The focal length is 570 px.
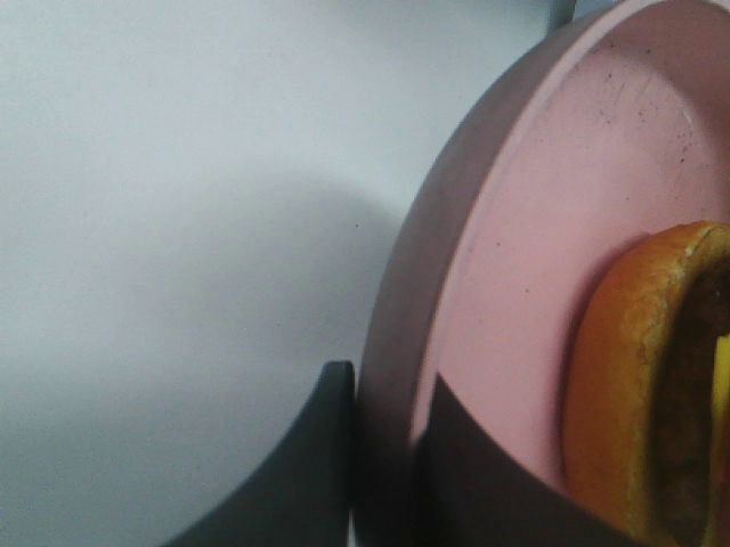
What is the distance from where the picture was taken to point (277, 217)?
0.261m

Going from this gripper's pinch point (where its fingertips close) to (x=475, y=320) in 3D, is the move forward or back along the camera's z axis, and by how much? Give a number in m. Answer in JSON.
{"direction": "forward", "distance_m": 0.026}

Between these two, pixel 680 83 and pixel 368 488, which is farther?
pixel 680 83

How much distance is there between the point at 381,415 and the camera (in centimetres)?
9.2

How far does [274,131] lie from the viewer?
0.859 feet

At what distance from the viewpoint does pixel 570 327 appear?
0.561ft

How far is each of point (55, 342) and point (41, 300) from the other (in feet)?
0.054

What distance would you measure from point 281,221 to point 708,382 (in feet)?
0.583

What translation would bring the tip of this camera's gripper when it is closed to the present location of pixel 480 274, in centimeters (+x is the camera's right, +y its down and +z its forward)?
(2.9, -2.5, 2.5)

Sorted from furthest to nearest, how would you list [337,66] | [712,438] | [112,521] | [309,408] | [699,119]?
[337,66] → [112,521] → [699,119] → [712,438] → [309,408]

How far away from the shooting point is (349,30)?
0.289 metres

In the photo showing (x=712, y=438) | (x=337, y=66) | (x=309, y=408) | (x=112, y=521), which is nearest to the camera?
(x=309, y=408)

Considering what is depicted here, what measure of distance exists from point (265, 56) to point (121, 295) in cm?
12.2

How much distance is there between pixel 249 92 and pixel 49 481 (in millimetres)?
172

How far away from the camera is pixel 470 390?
147mm

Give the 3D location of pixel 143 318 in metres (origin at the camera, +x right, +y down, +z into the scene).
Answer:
(-0.087, 0.027, 0.226)

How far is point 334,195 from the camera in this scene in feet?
0.931

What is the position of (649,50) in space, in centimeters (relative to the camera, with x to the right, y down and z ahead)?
(7.4, -5.2, 15.0)

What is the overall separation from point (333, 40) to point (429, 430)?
237 millimetres

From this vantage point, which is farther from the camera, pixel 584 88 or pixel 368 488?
pixel 584 88

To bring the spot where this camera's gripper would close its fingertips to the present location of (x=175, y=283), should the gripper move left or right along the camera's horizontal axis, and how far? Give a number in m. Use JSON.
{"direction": "left", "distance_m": 0.077}

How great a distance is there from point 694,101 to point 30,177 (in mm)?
215

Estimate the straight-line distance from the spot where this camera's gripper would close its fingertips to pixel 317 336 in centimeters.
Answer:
16.6

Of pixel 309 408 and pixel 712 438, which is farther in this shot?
pixel 712 438

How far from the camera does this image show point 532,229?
15.5cm

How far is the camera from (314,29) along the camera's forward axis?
0.275m

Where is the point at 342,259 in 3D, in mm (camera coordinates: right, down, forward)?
(-11, 4, 289)
